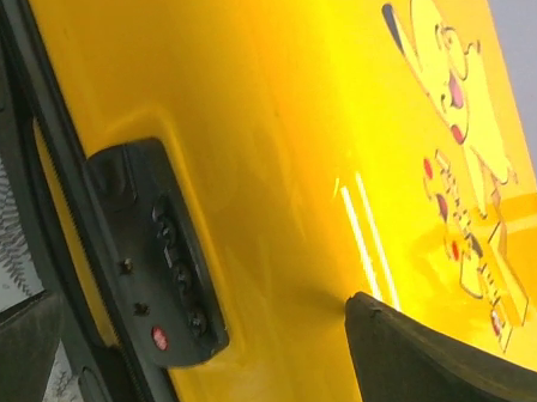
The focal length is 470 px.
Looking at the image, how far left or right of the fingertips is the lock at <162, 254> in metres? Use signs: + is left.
0.013
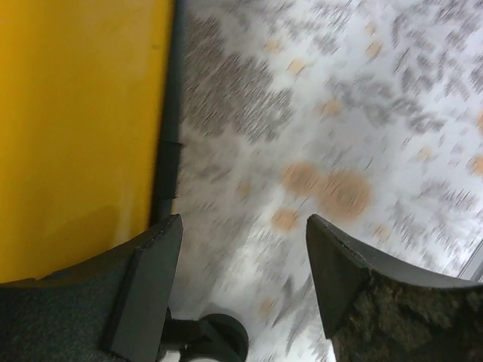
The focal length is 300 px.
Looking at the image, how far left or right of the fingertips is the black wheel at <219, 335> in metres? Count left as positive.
0.019
